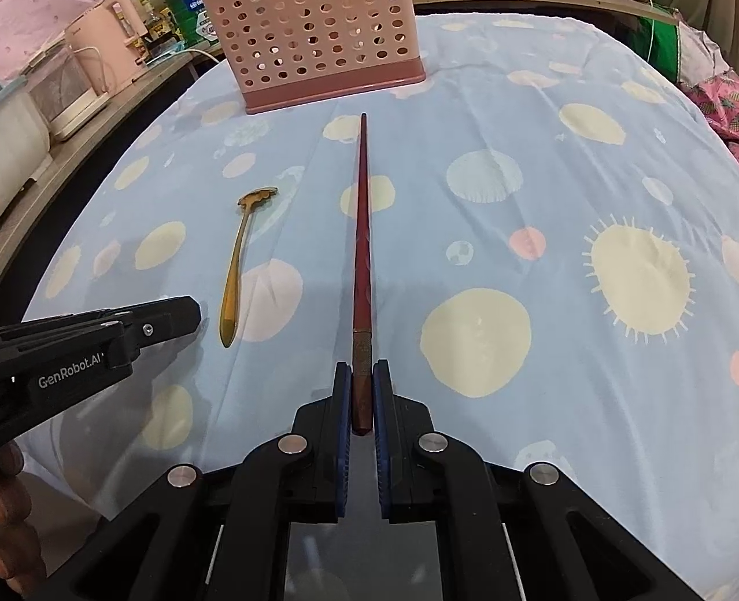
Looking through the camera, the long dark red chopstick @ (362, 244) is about 17 centimetres away.
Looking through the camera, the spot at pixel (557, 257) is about 15 centimetres away.
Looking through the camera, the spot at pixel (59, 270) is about 26 centimetres away.
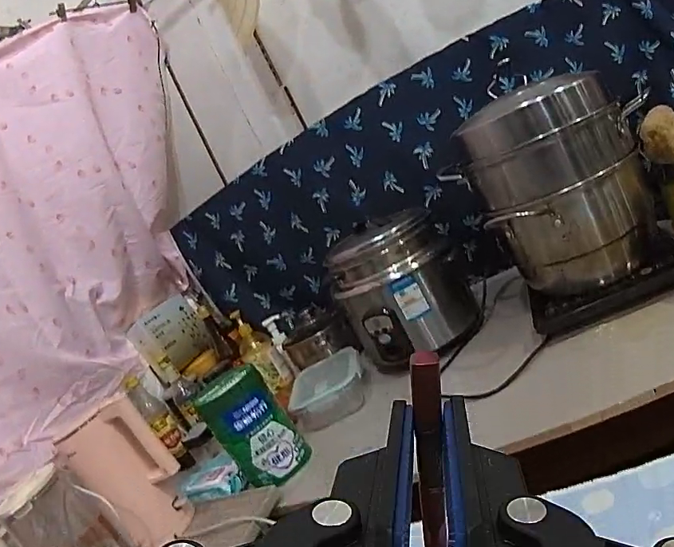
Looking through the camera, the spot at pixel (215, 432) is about 76 centimetres away.
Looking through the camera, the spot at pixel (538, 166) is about 65 centimetres away.
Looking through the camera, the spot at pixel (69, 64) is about 105 centimetres away.
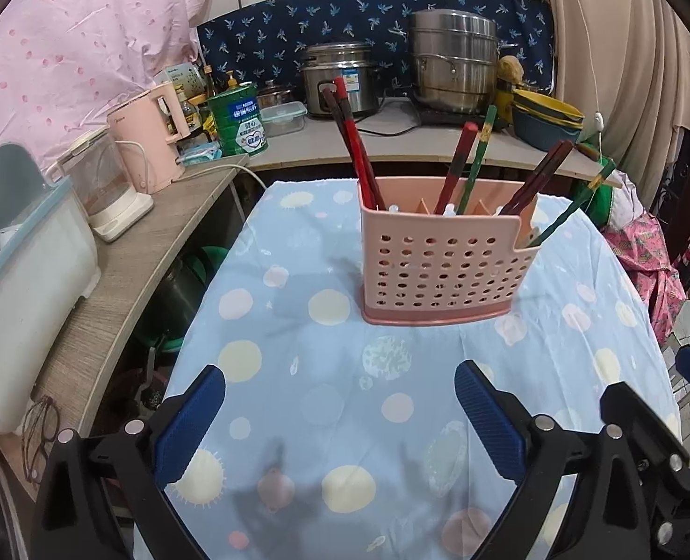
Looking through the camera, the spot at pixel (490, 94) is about 65 centimetres away.
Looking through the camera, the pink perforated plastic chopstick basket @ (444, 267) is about 25 centimetres away.
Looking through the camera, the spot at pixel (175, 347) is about 53 centimetres away.
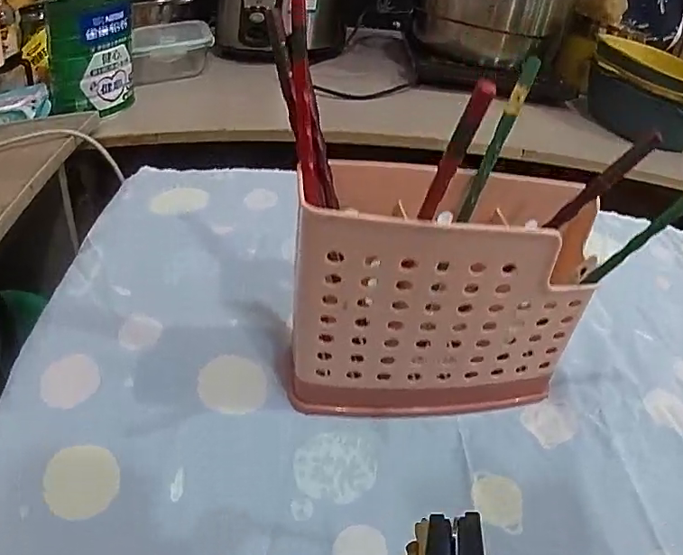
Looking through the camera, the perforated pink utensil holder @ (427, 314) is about 31 centimetres away.
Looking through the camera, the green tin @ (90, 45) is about 64 centimetres away.
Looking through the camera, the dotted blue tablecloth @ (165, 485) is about 30 centimetres away.
